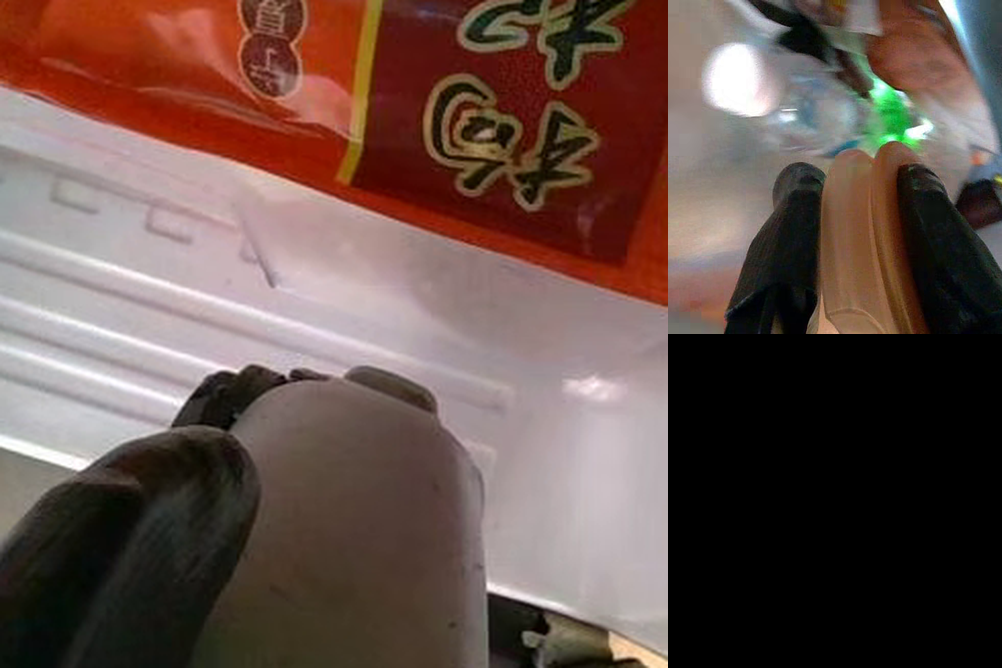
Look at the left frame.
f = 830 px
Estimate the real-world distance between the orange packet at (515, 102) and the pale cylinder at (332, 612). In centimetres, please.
They're about 8.4 centimetres apart.

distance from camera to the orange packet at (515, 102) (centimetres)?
Depth: 13.3 centimetres.

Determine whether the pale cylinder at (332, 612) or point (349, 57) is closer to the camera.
the pale cylinder at (332, 612)

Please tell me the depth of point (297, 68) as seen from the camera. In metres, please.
About 0.139 metres.

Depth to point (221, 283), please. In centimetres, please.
I'd say 43.4 centimetres.

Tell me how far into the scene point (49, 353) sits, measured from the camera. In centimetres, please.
I'd say 43.8 centimetres.

